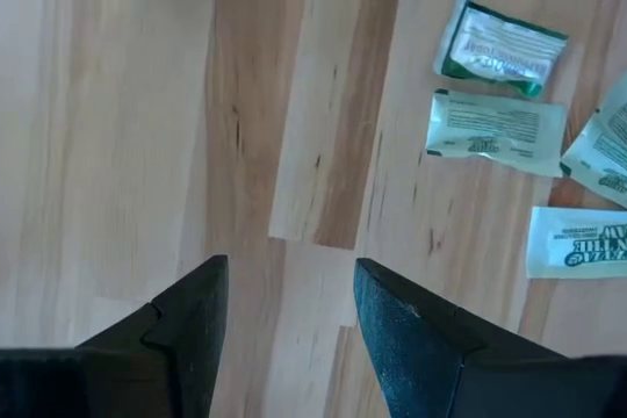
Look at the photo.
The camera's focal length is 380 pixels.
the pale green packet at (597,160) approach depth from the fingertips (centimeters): 8
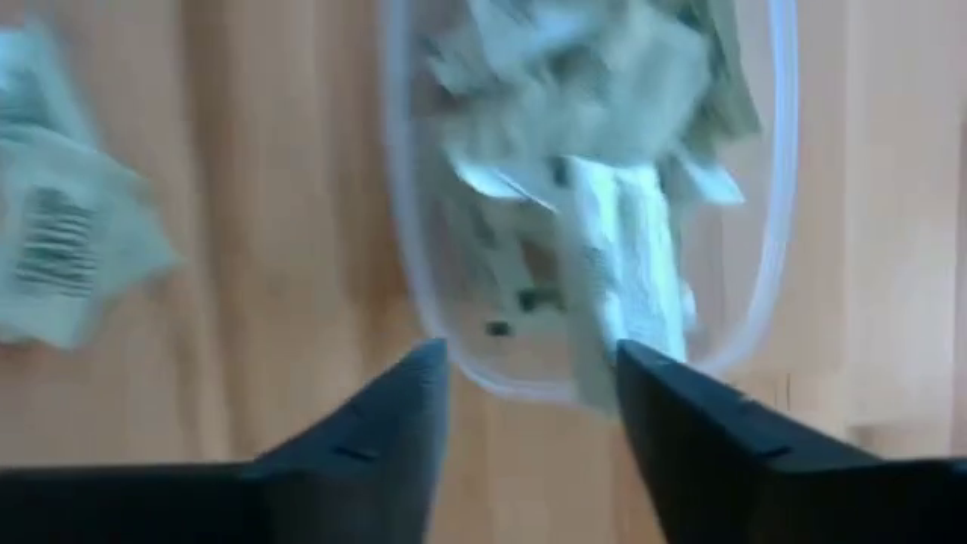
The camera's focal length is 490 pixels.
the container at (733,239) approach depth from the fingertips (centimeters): 7
